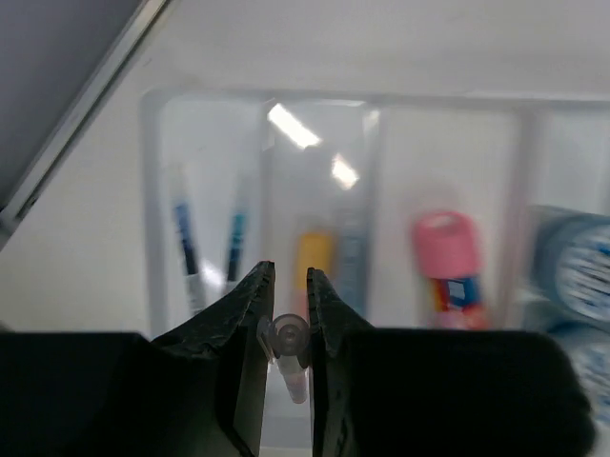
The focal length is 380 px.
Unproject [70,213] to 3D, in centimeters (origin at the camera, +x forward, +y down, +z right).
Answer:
(29.0, -1.4, -18.3)

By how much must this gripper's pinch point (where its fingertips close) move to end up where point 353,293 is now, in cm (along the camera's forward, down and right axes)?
(13.2, 3.0, 4.2)

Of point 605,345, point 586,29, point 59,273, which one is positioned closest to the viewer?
point 605,345

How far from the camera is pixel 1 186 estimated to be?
0.298m

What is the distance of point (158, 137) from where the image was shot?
0.275 m

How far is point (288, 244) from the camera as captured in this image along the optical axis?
0.290 meters

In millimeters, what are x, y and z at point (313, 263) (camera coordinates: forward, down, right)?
(276, 23, 6)

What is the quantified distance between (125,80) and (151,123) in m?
0.036

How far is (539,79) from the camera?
26.8 centimetres

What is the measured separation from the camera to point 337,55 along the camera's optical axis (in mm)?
267

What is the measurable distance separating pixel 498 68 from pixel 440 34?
4.8 cm

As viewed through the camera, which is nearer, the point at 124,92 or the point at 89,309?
the point at 124,92

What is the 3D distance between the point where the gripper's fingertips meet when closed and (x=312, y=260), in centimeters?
12.6

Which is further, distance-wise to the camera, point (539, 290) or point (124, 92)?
point (124, 92)

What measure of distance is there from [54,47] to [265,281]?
0.245 metres

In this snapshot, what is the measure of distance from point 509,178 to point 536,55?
8.8 centimetres

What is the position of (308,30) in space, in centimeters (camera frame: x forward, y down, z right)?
(26.4, -14.3, 0.2)

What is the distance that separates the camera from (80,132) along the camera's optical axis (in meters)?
0.285

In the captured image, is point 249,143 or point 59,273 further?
point 59,273

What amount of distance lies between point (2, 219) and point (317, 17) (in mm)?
299

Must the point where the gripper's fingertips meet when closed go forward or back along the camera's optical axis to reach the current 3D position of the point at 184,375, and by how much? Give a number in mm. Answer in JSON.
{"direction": "back", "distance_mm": 103}

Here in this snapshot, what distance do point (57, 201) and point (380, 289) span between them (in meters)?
0.262

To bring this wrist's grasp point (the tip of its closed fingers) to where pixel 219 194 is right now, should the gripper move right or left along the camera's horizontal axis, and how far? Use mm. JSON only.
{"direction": "left", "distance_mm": 58}

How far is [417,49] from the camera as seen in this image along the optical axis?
0.871 feet

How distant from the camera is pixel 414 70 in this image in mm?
268

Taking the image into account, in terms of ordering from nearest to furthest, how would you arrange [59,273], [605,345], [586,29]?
[605,345] < [586,29] < [59,273]

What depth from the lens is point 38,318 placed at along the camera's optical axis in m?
0.306
